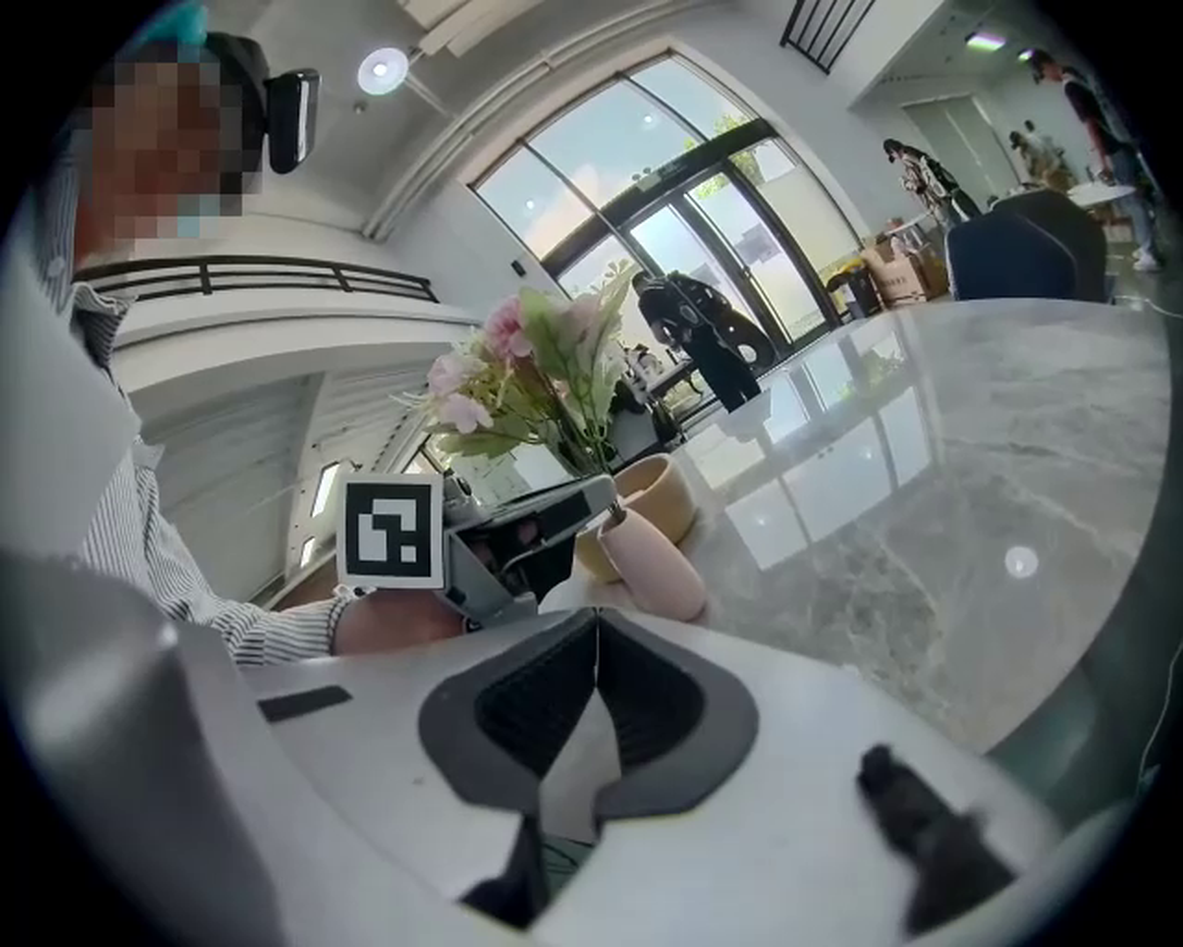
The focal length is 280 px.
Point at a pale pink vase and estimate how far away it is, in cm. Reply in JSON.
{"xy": [646, 555], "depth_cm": 23.9}
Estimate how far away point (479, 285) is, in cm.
300.9
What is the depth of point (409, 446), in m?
4.103
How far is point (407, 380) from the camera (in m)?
3.038
